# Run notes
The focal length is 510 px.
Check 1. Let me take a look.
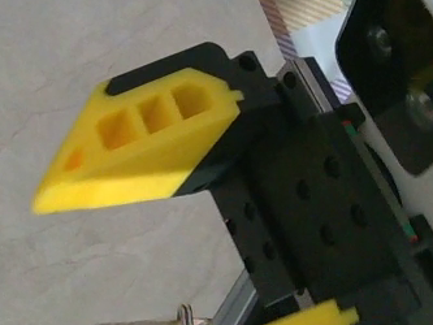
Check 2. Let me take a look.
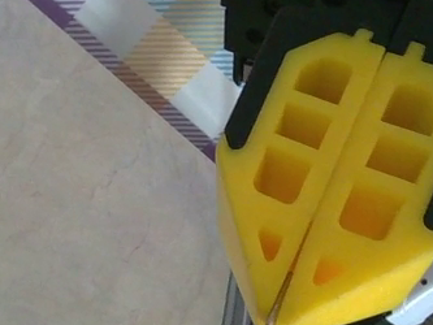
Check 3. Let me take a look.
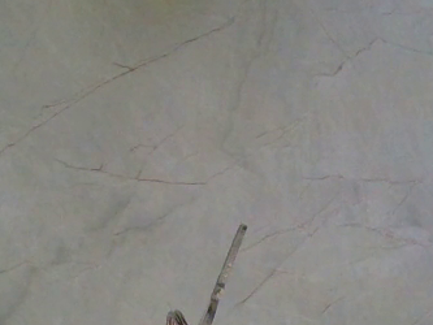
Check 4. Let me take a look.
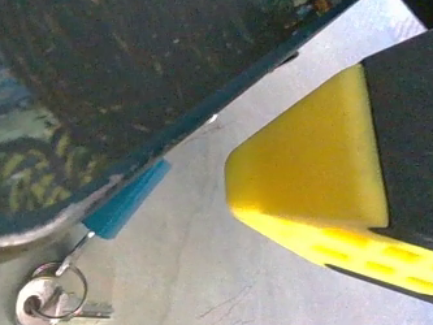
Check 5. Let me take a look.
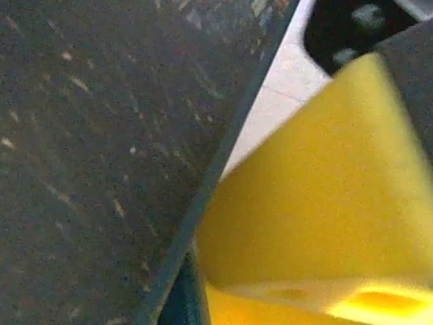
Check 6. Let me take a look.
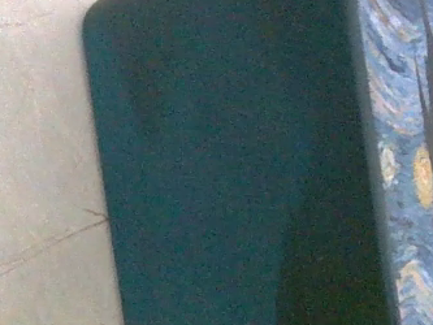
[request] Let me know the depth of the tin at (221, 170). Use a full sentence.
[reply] The estimated depth of the tin at (221, 170) from the camera is 0.106 m.
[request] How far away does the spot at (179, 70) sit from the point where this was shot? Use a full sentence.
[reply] Judging by eye, the spot at (179, 70) is 0.112 m from the camera.
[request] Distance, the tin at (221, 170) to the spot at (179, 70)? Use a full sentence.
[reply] The distance separating the tin at (221, 170) and the spot at (179, 70) is roughly 0.024 m.
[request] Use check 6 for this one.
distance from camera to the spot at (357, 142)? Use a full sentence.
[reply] The spot at (357, 142) appears at a camera distance of 0.087 m.
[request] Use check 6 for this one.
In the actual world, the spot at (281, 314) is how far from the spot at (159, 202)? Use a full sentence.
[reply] A straight line from the spot at (281, 314) to the spot at (159, 202) would be 0.039 m long.
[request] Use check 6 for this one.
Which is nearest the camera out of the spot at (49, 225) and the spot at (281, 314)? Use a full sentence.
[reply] Between the spot at (49, 225) and the spot at (281, 314), the one more in the foreground is the spot at (281, 314).
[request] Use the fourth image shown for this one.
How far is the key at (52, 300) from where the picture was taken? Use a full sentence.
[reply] Relative to the camera, the key at (52, 300) sits at a depth of 0.128 m.
